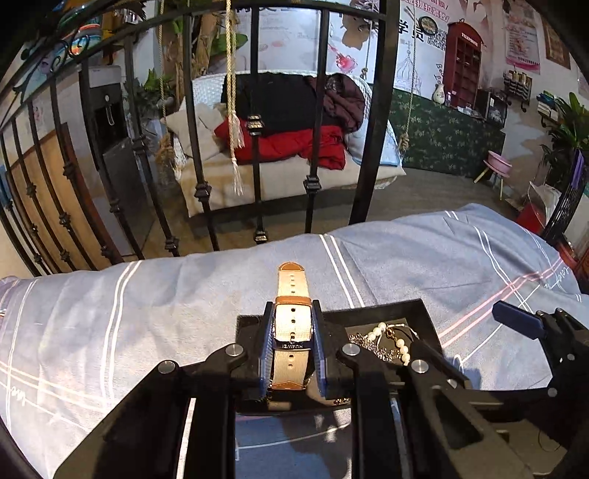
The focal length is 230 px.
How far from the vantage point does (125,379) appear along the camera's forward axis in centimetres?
16.3

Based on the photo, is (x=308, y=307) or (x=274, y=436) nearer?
(x=308, y=307)

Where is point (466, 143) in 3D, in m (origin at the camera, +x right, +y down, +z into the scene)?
(1.816, -1.102, 1.657)

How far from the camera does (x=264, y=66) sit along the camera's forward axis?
1.453m

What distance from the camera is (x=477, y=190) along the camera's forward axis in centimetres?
175.2

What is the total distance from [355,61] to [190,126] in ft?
6.700

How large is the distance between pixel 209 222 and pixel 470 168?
2711mm

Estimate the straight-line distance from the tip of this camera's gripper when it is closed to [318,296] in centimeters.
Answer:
13.7

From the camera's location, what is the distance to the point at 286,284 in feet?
0.394

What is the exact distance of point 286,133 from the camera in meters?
0.906

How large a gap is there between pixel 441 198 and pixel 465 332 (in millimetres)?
1706

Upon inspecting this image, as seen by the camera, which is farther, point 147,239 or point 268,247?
point 147,239

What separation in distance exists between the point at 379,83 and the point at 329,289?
1.200 feet

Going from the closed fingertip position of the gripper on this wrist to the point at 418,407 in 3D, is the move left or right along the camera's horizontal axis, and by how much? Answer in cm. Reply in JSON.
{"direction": "right", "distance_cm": 3.8}

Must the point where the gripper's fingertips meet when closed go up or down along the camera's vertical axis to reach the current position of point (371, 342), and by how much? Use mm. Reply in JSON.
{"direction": "down", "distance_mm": 65}

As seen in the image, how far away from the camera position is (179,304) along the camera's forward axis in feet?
0.773

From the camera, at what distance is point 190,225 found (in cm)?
113.2

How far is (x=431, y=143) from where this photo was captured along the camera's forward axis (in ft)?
5.502

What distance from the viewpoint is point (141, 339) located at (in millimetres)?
201

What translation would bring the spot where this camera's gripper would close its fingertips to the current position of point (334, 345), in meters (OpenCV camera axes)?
(0.016, 0.003, -0.048)

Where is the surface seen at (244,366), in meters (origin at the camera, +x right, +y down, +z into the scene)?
(-0.017, 0.041, 0.071)

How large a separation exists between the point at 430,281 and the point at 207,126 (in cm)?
113.0

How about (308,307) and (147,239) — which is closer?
(308,307)

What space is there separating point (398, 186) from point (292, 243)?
155.2cm

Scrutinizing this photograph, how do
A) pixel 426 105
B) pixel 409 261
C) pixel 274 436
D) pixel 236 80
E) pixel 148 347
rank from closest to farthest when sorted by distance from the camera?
pixel 274 436
pixel 148 347
pixel 409 261
pixel 236 80
pixel 426 105

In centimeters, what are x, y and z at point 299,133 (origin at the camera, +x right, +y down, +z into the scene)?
(2.7, -51.4, 91.3)

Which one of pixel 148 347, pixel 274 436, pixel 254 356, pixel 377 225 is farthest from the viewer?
pixel 377 225
